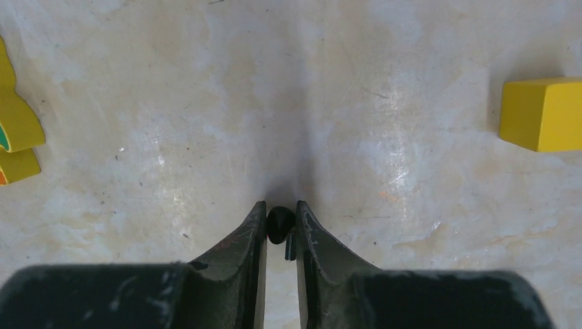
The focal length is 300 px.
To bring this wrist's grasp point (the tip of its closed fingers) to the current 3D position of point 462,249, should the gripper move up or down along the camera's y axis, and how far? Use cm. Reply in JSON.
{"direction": "down", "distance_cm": 2.3}

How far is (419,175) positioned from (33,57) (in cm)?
19.2

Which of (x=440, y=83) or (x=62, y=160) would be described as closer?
(x=440, y=83)

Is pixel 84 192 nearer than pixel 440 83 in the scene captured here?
No

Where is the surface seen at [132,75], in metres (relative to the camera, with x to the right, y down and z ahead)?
(-0.075, -0.043, 0.138)

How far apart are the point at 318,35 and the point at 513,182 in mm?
114

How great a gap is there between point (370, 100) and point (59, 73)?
14.8 centimetres

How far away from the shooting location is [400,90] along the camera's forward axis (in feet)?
0.430

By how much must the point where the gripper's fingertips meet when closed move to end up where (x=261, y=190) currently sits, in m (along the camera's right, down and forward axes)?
(-0.011, -0.008, 0.002)

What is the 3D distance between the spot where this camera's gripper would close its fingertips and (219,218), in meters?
0.036

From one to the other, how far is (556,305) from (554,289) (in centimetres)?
1.0

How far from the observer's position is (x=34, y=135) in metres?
0.146

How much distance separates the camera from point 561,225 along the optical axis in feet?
0.471

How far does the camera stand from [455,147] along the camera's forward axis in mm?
136

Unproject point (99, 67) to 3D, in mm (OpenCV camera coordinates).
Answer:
(-90, -47, 138)

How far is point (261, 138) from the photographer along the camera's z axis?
142mm

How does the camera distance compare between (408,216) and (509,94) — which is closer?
(509,94)

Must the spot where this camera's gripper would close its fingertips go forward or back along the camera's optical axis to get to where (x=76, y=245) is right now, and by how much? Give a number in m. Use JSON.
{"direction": "forward", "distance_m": 0.021}

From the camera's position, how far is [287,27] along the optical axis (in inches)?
5.00

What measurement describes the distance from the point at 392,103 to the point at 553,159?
0.259 ft

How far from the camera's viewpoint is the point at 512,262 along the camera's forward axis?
0.152 m

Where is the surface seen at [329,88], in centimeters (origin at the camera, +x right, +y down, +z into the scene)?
(1.7, -3.5, 13.3)

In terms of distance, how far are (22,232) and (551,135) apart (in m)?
0.264

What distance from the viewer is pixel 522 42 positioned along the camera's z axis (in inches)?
4.79

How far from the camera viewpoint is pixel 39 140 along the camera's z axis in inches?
5.84
